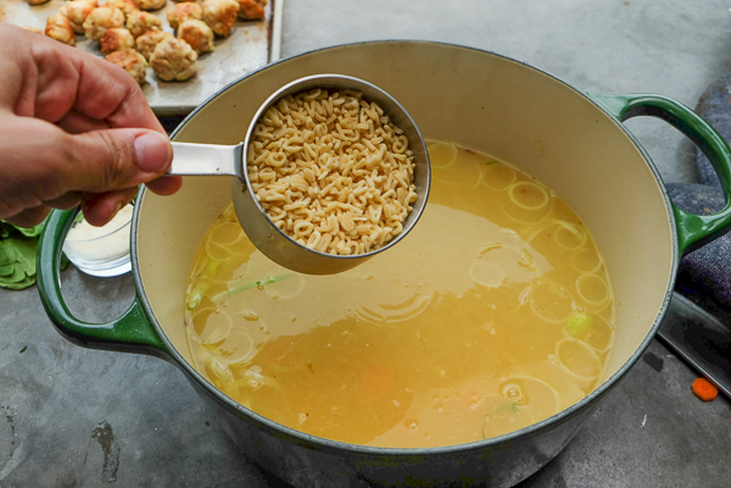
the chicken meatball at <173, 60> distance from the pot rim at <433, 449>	0.416 metres
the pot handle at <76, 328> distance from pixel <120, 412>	0.129 metres
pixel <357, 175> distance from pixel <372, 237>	0.044 metres
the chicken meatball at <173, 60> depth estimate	0.647 metres
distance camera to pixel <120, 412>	0.497 metres
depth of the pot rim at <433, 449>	0.355 metres
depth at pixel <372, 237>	0.438 metres
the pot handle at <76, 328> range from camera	0.385 metres
